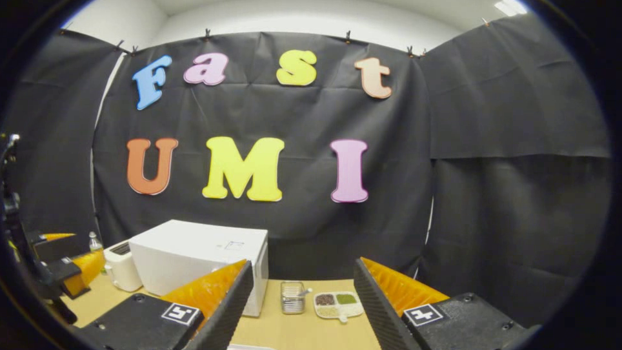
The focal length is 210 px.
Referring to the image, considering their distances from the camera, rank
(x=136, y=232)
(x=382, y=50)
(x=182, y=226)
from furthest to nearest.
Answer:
1. (x=382, y=50)
2. (x=136, y=232)
3. (x=182, y=226)

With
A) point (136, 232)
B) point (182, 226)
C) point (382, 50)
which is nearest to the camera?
point (182, 226)

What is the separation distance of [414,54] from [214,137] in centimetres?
131.4

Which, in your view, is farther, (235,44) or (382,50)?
(382,50)

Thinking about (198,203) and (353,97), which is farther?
(353,97)

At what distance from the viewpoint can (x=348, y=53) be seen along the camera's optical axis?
0.964 meters

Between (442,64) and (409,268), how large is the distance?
1.271m

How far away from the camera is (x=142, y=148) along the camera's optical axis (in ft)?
2.585

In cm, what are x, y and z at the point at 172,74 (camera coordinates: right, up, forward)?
(-72.1, 62.1, 78.9)

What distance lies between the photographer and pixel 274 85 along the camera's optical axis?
906 mm

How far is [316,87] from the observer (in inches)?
36.63

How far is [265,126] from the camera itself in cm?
90.3

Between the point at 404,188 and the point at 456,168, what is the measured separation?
292 millimetres

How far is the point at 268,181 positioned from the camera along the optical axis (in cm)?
89.5

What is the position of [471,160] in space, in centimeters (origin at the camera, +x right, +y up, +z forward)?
(70.9, 8.1, 70.1)

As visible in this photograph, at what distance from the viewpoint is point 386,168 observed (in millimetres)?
940

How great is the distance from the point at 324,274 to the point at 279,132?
2.572ft

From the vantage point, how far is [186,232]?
0.607 metres

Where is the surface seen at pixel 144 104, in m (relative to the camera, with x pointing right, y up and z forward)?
(-0.867, 0.437, 0.765)

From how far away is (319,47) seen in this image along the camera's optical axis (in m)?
0.934

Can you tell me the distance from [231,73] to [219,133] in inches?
14.55

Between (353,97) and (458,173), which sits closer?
(458,173)

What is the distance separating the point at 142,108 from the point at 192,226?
77.6cm
